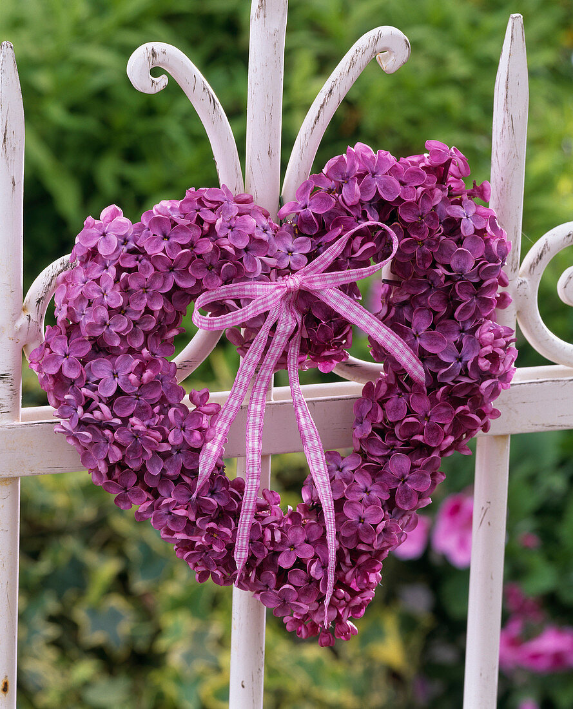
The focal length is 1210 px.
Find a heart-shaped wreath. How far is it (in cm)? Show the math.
Location: (292, 335)
Endpoints: (115, 498), (492, 211)
Apparent size = √((492 - 115)² + (498 - 211)²) = 474 px
Actual size ≈ 22.1 cm
Depth = focal length × actual size / apparent size = 1210 × 22.1 / 474 = 56.4 cm
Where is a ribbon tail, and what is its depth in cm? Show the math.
Location: (313, 465)
Endpoints: (296, 331), (326, 626)
Apparent size = √((326 - 296)² + (626 - 331)²) = 297 px
Actual size ≈ 13.9 cm
Depth = focal length × actual size / apparent size = 1210 × 13.9 / 297 = 56.6 cm
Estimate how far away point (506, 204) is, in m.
0.615
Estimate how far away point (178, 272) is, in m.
0.550
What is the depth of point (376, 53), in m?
0.582
